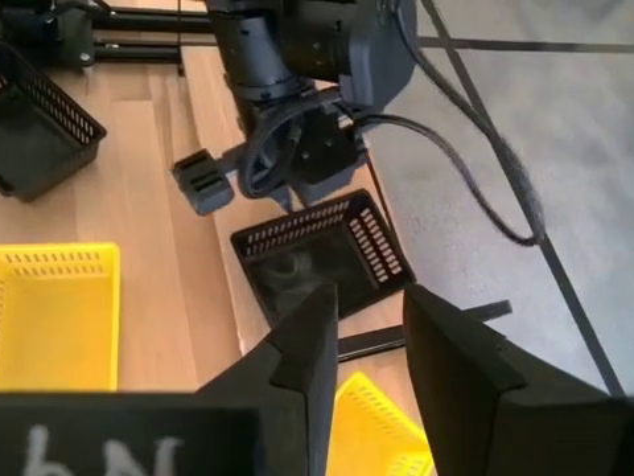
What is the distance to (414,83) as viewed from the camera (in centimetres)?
196.6

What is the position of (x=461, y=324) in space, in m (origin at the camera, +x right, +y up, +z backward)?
(0.028, -0.017, -0.082)

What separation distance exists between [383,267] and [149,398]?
449mm

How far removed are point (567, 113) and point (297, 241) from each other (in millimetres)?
2289

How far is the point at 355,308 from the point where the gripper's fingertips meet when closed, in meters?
0.357

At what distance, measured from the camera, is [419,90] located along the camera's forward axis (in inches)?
76.69

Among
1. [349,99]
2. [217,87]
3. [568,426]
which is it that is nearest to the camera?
[568,426]

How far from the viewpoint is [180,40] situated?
570 mm

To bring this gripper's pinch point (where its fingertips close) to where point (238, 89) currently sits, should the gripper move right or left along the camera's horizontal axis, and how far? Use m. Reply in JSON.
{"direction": "left", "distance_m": 0.070}

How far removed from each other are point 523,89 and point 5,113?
7.568 feet

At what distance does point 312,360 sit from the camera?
69mm

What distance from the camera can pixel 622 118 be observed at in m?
2.339

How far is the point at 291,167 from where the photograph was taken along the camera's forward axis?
0.339 m

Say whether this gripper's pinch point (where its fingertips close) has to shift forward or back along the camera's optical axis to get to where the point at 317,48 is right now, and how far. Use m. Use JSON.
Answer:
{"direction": "forward", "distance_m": 0.150}

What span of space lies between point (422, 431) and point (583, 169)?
2.085 m

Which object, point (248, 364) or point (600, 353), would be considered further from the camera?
point (600, 353)

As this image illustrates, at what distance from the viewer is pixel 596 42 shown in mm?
2587

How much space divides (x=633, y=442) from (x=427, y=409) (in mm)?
53

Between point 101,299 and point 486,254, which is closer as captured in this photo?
point 101,299

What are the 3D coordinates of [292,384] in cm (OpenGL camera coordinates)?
(-0.3, -2.1, -6.1)

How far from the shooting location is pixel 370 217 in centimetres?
46.2

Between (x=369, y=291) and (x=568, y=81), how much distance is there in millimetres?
2471

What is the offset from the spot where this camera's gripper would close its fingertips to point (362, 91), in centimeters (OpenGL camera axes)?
(1.6, 10.6, -14.9)

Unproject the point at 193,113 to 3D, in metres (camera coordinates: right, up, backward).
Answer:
(-0.143, 0.145, -0.495)

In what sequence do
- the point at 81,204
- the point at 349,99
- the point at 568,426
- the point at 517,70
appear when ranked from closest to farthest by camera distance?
the point at 568,426
the point at 349,99
the point at 81,204
the point at 517,70

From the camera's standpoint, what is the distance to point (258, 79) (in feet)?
0.986

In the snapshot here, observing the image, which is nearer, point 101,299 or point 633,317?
point 101,299
